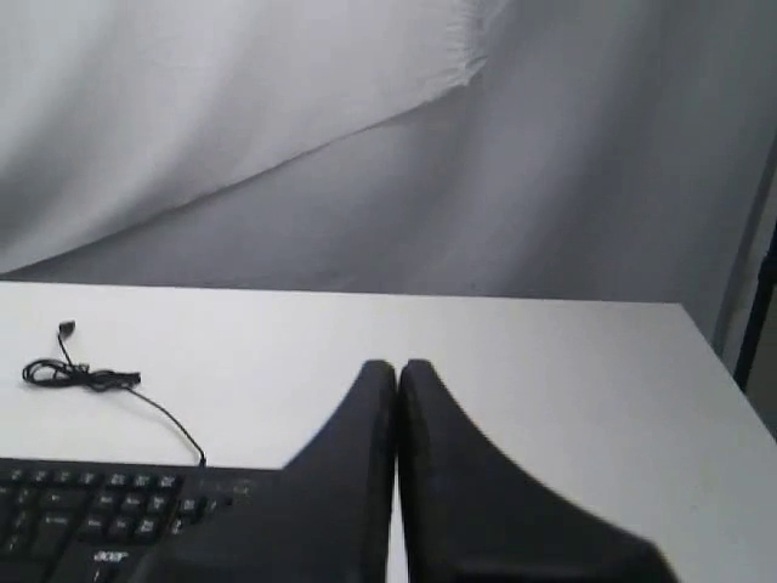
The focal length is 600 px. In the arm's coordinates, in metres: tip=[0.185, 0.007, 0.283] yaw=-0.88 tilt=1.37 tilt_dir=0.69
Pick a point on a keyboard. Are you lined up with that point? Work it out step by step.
Keyboard: pixel (79, 521)
Where the gripper would land, going straight down: below the picture
Gap right in the picture ≈ -0.216 m
Gap up in the picture ≈ 0.189 m
Picture right, in the arm's axes = (cos(yaw), sin(yaw)) = (cos(-0.88), sin(-0.88)) = (0.637, -0.771)
Picture up, in the arm's axes = (-sin(yaw), cos(yaw)) = (0.771, 0.637)
Move = gap right · picture right + gap up · picture up = -0.216 · (0.637, -0.771) + 0.189 · (0.771, 0.637) = (0.008, 0.287) m
Goal = tip + move = (0.185, 0.007) + (0.008, 0.287) = (0.193, 0.294) m
Distance to move = √(0.008² + 0.287²) = 0.287 m
Lined up (within 0.02 m)? 0.287 ≥ 0.02, so no
